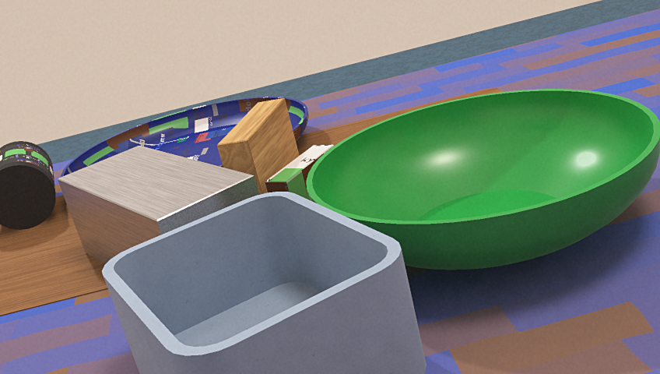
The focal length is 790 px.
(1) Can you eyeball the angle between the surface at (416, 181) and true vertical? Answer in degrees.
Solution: 59 deg
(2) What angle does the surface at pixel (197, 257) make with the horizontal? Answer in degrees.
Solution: 90 deg
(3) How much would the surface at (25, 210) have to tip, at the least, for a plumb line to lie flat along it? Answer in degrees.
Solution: 0 deg
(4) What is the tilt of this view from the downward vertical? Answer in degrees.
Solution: 69 deg
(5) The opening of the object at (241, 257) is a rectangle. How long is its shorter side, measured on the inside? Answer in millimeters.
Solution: 119 mm
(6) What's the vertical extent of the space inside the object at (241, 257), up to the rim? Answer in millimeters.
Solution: 66 mm
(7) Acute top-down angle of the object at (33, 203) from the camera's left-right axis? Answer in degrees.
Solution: 69 deg
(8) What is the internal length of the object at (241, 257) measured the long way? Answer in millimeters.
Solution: 151 mm
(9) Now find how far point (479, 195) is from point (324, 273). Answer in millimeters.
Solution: 171 mm
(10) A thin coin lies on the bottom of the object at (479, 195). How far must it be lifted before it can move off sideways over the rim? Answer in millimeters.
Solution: 61 mm
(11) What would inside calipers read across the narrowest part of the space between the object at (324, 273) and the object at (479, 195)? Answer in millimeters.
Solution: 6 mm
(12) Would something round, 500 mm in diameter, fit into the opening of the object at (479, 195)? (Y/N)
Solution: N
